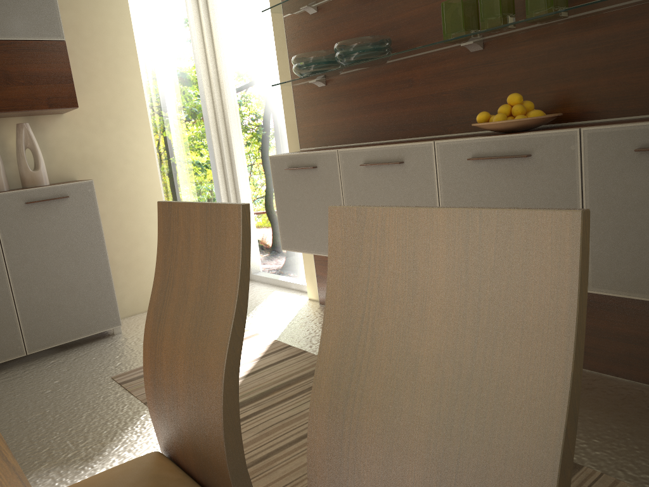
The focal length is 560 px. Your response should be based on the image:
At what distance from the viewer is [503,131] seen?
2.17m

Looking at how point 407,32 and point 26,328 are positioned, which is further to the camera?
point 26,328

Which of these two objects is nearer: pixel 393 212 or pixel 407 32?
pixel 393 212

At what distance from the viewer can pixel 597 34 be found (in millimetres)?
2083

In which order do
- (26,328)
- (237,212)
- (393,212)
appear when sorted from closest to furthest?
(393,212), (237,212), (26,328)

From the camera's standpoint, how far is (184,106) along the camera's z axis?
435 centimetres

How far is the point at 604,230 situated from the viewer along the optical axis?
1872 millimetres

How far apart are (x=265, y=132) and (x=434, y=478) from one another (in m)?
3.72

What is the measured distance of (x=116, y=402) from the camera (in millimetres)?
2653

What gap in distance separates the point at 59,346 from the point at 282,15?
2.53 meters

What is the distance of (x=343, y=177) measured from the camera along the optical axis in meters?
2.82

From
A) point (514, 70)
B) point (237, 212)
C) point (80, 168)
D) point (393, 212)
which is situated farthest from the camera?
point (80, 168)

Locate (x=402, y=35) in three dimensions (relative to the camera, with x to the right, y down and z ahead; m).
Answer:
(0.39, -1.03, 2.78)

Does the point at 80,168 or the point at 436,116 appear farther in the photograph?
the point at 80,168

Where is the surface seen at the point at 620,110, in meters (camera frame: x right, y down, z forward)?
(1.09, -0.49, 2.08)

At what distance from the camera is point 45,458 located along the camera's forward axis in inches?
87.6

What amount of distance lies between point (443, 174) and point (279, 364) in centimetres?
127

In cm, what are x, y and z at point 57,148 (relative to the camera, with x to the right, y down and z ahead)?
(-175, -63, 369)

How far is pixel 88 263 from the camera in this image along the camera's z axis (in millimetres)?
3533

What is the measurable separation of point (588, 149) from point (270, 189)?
2.70m

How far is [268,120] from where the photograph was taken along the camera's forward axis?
13.4ft

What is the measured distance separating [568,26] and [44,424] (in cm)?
276

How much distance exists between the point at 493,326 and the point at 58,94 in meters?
3.42
